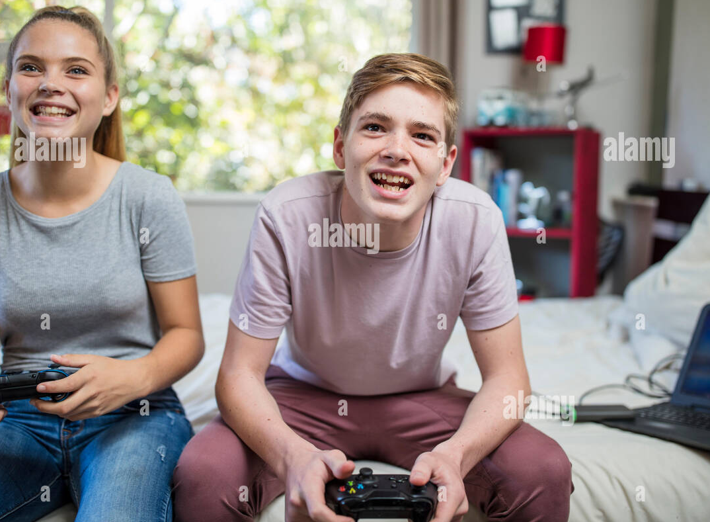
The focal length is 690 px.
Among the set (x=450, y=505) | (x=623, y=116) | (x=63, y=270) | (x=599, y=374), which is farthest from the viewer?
(x=623, y=116)

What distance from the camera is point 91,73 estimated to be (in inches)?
44.7

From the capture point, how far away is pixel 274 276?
1135 mm

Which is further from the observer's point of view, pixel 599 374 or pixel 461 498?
pixel 599 374

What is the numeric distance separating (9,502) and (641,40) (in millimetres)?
3127

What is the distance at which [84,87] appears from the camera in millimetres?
1113

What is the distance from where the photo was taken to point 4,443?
1038 millimetres

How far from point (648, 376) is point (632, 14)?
2.10m

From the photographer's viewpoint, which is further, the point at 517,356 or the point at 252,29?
the point at 252,29

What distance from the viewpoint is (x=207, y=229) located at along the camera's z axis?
3320 millimetres

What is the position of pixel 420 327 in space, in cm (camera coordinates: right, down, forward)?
(11, 11, 118)

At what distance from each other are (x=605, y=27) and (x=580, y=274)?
115 cm

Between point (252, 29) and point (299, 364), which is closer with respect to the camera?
point (299, 364)

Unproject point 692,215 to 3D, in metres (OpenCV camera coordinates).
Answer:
(1.16, -0.16, 2.40)

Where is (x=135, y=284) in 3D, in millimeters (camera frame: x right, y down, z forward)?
(-363, 39, 1135)

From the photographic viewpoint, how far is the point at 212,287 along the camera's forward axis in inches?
130

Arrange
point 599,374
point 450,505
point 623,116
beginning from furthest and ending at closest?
point 623,116 → point 599,374 → point 450,505

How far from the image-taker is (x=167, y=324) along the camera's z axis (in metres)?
1.18

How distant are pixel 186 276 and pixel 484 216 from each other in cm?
52

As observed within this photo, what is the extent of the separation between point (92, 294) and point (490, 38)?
2.59 meters

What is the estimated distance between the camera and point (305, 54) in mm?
3676

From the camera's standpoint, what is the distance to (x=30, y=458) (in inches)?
41.1

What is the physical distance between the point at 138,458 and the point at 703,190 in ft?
7.11
